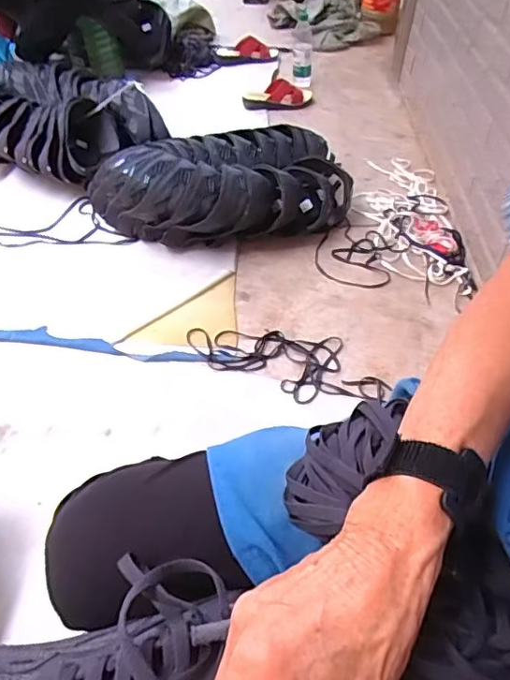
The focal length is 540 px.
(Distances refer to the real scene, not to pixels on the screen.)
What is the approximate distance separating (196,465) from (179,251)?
36.14 inches

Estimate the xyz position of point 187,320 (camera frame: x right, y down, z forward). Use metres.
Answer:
(-0.132, -0.039, 1.073)

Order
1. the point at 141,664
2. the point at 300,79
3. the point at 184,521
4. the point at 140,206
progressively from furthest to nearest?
the point at 300,79 → the point at 140,206 → the point at 184,521 → the point at 141,664

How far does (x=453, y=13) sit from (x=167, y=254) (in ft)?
3.553

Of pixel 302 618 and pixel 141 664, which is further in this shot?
pixel 141 664

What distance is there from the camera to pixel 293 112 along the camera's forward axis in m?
1.802

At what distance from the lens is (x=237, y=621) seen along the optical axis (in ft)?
0.811

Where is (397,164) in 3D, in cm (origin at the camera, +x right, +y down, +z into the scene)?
(42.6, -52.5, 155.9)

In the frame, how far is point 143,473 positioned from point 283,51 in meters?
2.278

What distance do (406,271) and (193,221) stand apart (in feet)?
1.602

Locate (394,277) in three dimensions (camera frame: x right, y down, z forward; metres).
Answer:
(0.314, -0.140, 1.182)

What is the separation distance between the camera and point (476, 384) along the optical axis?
27.8cm

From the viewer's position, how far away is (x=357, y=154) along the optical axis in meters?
1.622

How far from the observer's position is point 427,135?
1609 mm

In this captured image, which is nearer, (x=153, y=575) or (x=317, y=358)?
(x=153, y=575)

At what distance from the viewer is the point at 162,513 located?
1.171ft

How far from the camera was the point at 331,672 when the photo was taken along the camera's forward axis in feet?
0.729

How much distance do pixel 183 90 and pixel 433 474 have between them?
1.985m

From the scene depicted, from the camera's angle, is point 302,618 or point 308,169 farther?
point 308,169

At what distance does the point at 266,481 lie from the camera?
0.362 metres

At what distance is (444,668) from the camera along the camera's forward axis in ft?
0.894

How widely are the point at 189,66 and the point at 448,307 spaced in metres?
1.547

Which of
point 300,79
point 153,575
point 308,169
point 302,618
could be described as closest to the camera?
point 302,618
